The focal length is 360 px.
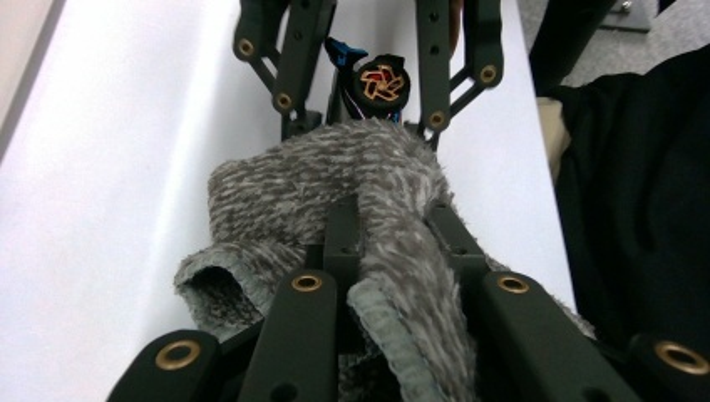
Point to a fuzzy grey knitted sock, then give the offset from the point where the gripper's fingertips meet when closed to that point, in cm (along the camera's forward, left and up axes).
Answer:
[335, 180], offset (-2.3, 1.4, 1.3)

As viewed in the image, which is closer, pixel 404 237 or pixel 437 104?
pixel 404 237

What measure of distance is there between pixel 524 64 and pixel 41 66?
0.951 ft

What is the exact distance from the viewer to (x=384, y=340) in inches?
2.43

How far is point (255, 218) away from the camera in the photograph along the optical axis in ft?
0.309

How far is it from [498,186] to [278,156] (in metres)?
0.143

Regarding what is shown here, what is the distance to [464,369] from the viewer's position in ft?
0.205

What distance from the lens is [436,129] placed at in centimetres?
13.4

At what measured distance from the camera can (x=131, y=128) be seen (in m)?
0.198

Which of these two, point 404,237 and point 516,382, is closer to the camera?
point 516,382

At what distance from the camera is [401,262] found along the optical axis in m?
0.070

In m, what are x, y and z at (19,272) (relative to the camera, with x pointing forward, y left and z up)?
(0.169, 0.157, -0.033)

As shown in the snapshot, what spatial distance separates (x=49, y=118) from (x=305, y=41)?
0.165m

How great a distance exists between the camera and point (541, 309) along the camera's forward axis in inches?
2.43

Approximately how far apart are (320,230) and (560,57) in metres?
0.462

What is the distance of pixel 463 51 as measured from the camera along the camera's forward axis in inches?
9.09

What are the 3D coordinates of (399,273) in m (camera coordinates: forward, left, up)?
(0.068, -0.008, -0.014)

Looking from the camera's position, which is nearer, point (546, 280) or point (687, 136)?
point (546, 280)
